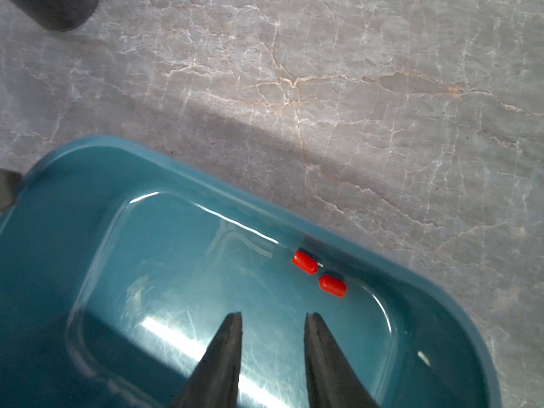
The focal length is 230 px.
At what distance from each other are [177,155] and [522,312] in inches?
10.46

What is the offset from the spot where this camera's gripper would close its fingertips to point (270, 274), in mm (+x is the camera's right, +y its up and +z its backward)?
(-1, 2, -69)

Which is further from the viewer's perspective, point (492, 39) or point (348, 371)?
point (492, 39)

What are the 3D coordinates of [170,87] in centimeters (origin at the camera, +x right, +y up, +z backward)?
(-8.4, 9.0, -18.7)

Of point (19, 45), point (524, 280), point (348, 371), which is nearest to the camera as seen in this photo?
point (348, 371)

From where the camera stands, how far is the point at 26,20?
0.202 m

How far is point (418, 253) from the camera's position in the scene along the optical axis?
6.46 inches

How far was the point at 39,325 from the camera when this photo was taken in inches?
5.76

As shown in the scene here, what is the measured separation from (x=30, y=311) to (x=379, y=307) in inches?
8.73

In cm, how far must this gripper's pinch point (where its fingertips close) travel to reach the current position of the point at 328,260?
7.7

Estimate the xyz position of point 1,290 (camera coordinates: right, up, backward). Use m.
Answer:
(-0.143, -0.043, -0.121)

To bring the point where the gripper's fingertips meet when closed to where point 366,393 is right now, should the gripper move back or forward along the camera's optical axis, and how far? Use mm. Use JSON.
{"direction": "back", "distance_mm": 34}

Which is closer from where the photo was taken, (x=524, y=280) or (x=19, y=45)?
(x=524, y=280)

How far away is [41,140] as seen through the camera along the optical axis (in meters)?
0.189

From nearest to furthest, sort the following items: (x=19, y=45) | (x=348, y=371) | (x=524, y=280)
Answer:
(x=348, y=371)
(x=524, y=280)
(x=19, y=45)

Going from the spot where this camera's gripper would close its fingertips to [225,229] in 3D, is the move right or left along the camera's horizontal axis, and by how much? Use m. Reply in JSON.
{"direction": "left", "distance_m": 0.034}

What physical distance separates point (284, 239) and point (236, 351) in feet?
0.277

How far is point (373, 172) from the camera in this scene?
17.1 cm

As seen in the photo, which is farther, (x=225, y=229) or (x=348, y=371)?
(x=225, y=229)

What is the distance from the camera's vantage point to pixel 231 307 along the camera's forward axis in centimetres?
16.4

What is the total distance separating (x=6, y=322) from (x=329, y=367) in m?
0.176

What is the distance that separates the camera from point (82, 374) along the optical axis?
159 mm

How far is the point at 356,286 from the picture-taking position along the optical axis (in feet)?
0.529

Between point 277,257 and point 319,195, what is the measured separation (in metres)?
0.053

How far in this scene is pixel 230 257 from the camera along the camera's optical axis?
0.168m

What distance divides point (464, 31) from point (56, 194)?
0.305 meters

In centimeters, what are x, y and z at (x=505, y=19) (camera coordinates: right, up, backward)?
(18.4, 13.6, -17.9)
